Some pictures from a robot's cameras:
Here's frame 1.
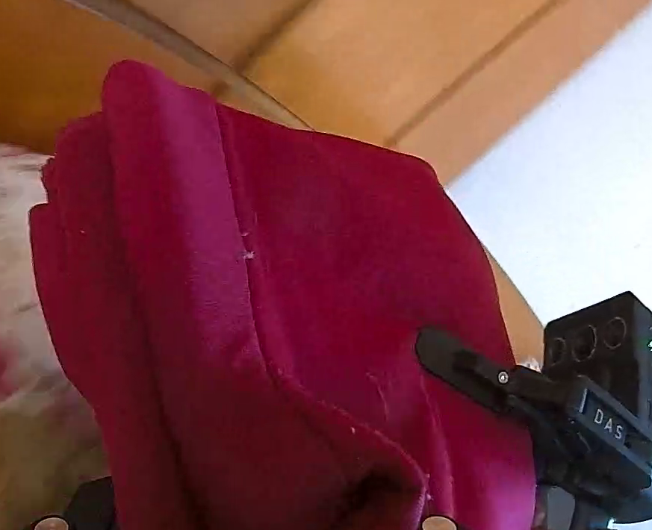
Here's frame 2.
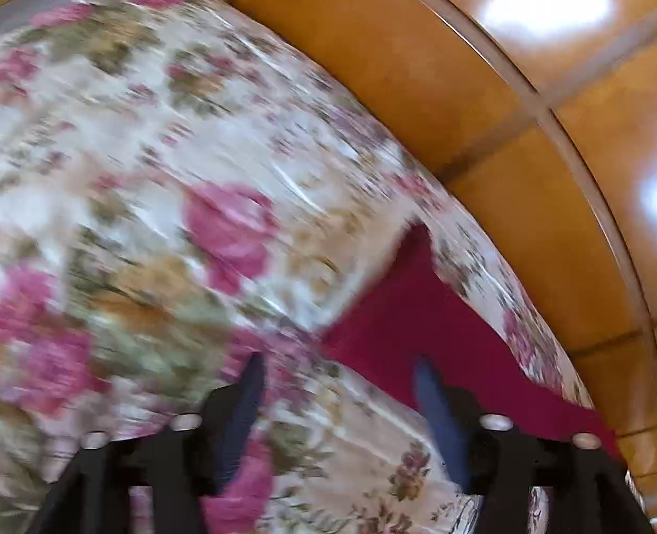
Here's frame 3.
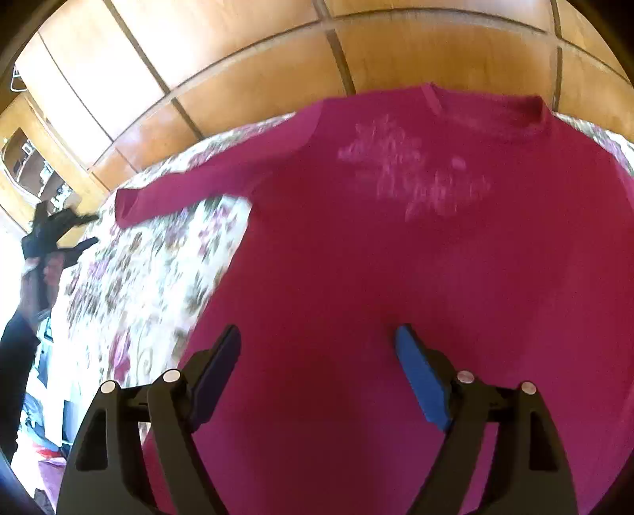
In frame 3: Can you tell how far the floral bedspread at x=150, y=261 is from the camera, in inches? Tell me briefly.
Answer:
Estimated at 10.7 in.
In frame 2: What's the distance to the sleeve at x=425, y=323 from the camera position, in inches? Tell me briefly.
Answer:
I'd estimate 8.8 in.
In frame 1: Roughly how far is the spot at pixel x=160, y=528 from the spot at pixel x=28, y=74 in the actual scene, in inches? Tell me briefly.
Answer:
Just about 15.3 in.
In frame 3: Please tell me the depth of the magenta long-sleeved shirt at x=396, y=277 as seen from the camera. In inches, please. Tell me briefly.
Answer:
5.4 in.
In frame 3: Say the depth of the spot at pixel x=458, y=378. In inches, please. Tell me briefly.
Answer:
Close to 2.7 in.
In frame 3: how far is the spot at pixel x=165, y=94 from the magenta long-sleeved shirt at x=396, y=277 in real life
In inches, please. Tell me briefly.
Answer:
Around 24.2 in.
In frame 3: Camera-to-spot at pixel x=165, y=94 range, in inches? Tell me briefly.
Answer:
About 14.9 in from the camera.
